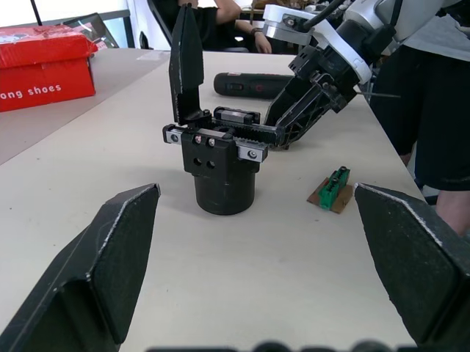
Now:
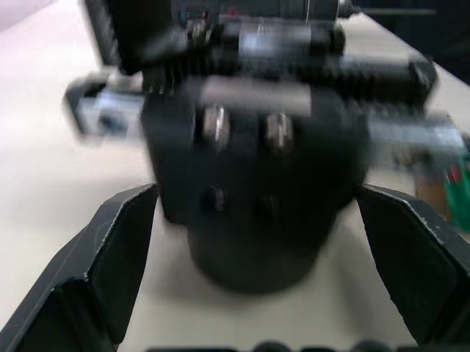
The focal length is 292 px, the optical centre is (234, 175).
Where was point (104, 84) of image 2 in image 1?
[174, 127]
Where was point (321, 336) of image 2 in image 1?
[234, 229]
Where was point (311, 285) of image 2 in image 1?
[238, 215]
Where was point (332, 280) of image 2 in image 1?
[248, 215]
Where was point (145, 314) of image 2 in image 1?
[172, 213]
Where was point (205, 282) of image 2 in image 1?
[197, 209]
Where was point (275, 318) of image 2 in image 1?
[219, 222]
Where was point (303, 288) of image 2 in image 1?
[235, 216]
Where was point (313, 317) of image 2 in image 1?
[234, 224]
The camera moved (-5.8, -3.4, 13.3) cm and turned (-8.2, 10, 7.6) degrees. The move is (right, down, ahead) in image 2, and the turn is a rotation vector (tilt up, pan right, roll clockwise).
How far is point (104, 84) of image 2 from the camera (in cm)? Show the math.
Match in image 1: (174, 127)
Lens distortion: small
Corrected for the turn = (174, 127) rotated by (8.2, -10, -7.6) degrees = (106, 92)
Parallax in y = 92 - 84 = 8 px, too small to triangulate
Depth ≈ 6.6 cm
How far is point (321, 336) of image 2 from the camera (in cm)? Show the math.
Match in image 1: (234, 229)
Lens distortion: small
Corrected for the turn = (234, 229) rotated by (8.2, -10, -7.6) degrees = (187, 190)
Parallax in y = 190 - 336 = -146 px
Pixels from centre = 190 - 175 = 15 px
Depth = (focal length · move down - pixels from centre · move ahead) / parallax = (292 · (-3.4) - 15 · 13.3) / (-146) = (-992.8 - 199.5) / (-146) = -1192.3 / (-146) = 8.2 cm
